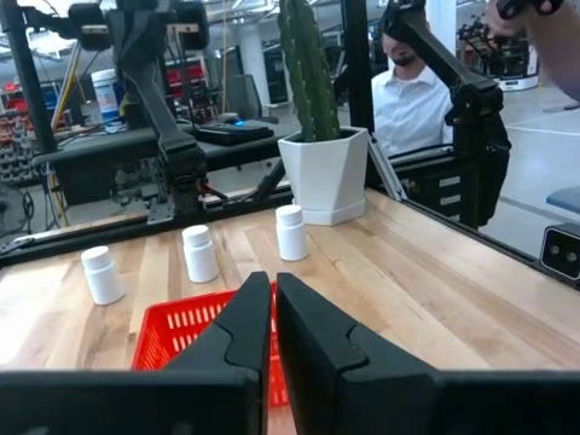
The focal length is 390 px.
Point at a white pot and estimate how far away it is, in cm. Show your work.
Pixel: (325, 164)
Edges: (290, 181), (366, 173)
Apparent span = √((366 - 290)² + (181 - 173)²) = 76 px
Physical span ≈ 12.1 cm
Distance from the camera = focal length × physical span / apparent span = 390 × 12.1 / 76 = 62.1 cm
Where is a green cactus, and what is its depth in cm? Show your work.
Pixel: (312, 92)
Edges: (290, 73), (326, 65)
Apparent span = √((326 - 290)² + (73 - 65)²) = 37 px
Physical span ≈ 5.7 cm
Distance from the camera = focal length × physical span / apparent span = 390 × 5.7 / 37 = 60.1 cm
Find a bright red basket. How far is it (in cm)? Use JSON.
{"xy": [175, 320], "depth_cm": 35.6}
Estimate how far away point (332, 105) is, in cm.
62.0
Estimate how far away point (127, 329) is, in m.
0.458
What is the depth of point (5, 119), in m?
3.321
